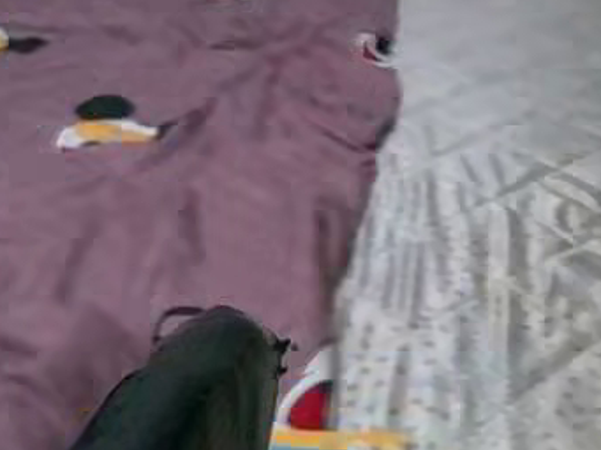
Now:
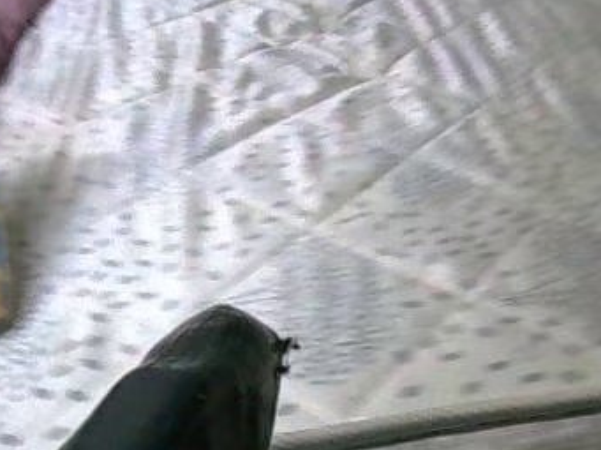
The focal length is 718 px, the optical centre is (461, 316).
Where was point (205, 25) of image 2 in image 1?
[510, 215]
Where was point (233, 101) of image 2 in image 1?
[544, 319]
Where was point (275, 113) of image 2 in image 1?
[585, 340]
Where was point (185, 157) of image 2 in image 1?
[508, 390]
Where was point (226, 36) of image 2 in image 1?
[530, 229]
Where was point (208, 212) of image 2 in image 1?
out of view
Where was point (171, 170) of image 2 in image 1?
[497, 403]
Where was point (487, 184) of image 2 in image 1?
out of view
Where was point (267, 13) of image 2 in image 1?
[565, 203]
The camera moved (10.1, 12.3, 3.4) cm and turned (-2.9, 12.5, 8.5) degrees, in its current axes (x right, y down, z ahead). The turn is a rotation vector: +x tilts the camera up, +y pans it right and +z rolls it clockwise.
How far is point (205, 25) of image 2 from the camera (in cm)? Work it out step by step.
In image 1: (510, 215)
Lens distortion: small
Without the rotation = (510, 215) rotated by (2.9, -12.5, -8.5) degrees = (334, 182)
Disparity in y = 182 - 25 = 157 px
Pixels from centre = 182 - 316 = -134 px
Depth = (focal length × move down - pixels from centre × move ahead) / disparity = (718 × 12.3 - (-134) × 3.4) / 157 = (8831.4 - (-455.6)) / 157 = 9287 / 157 = 59.2 cm
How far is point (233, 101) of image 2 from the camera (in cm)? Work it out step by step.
In image 1: (544, 319)
Lens distortion: small
Without the rotation = (544, 319) rotated by (2.9, -12.5, -8.5) degrees = (384, 282)
Disparity in y = 282 - 101 = 181 px
Pixels from centre = 282 - 316 = -34 px
Depth = (focal length × move down - pixels from centre × move ahead) / disparity = (718 × 12.3 - (-34) × 3.4) / 181 = (8831.4 - (-115.6)) / 181 = 8947 / 181 = 49.4 cm
